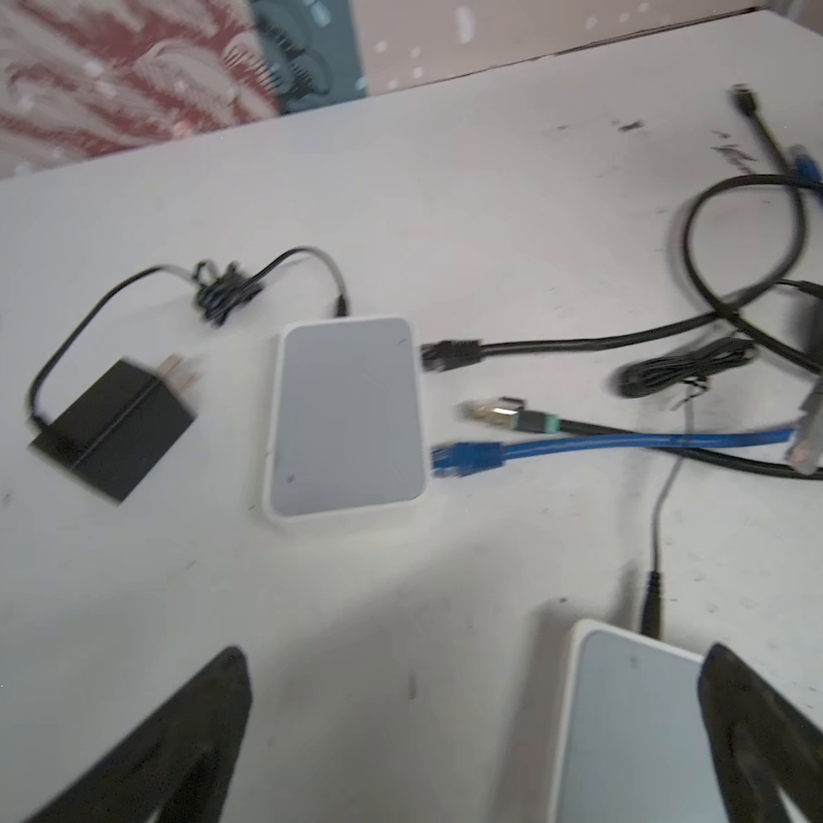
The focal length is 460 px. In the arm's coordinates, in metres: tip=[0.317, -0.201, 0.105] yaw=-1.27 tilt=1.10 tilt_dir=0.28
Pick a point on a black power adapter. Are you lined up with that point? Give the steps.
Black power adapter: pixel (110, 434)
Spot straight below the gripper: (457, 712)
Error right in the image ≈ -0.146 m
Error up in the image ≈ 0.091 m
Image right, in the arm's axes = (cos(yaw), sin(yaw)) = (cos(-1.27), sin(-1.27)) = (0.296, -0.955)
Image up, in the arm's axes = (-sin(yaw), cos(yaw)) = (0.955, 0.296)
Move = error right × image right + error up × image up = -0.146 × (0.296, -0.955) + 0.091 × (0.955, 0.296) = (0.044, 0.166) m
Target = tip + move = (0.317, -0.201) + (0.044, 0.166) = (0.361, -0.035) m
Distance to move = √(0.044² + 0.166²) = 0.172 m
Lined up (within 0.02 m)? 0.172 ≥ 0.02, so no
